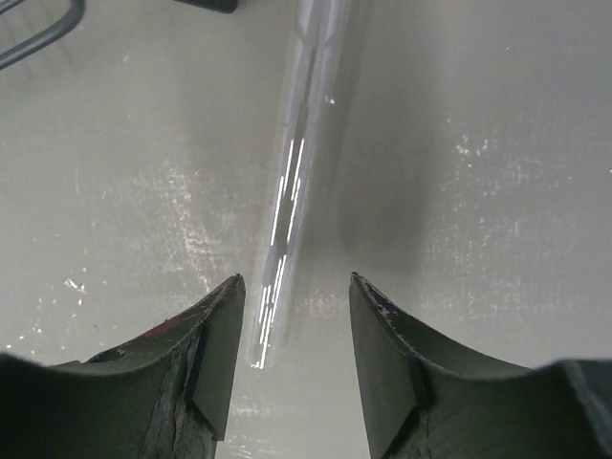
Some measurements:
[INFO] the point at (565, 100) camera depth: 0.124 m
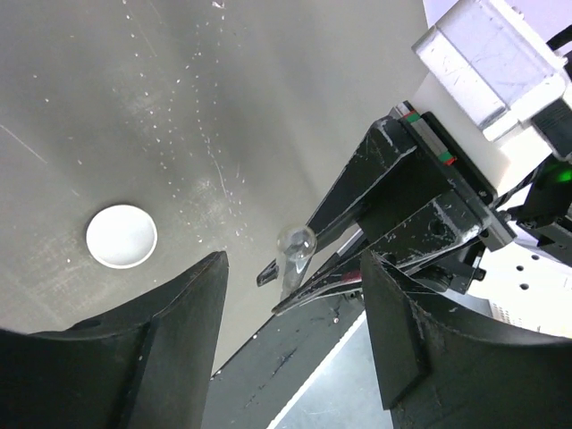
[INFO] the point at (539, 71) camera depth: 0.093 m
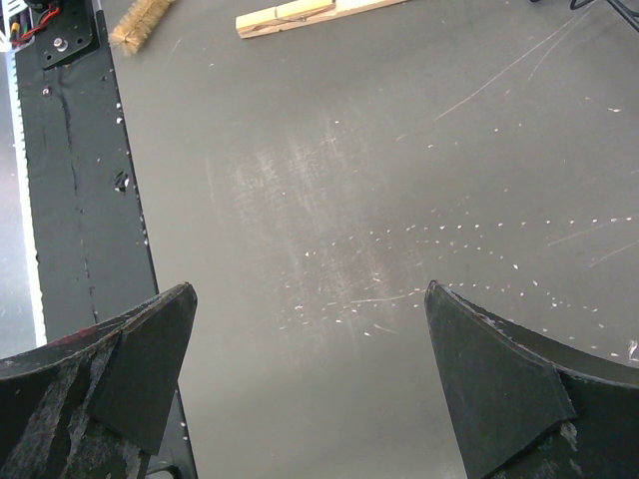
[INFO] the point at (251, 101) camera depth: 0.347 m
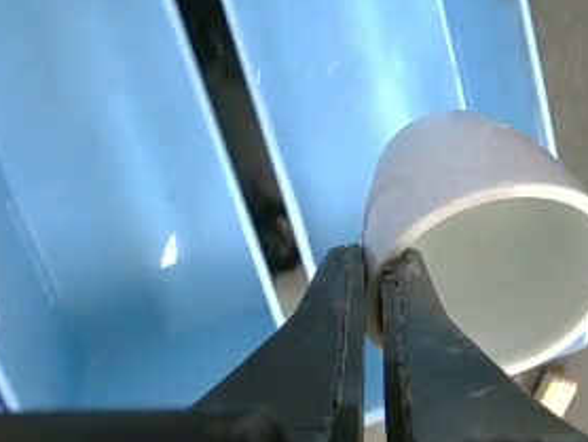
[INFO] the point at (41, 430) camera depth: 0.036 m
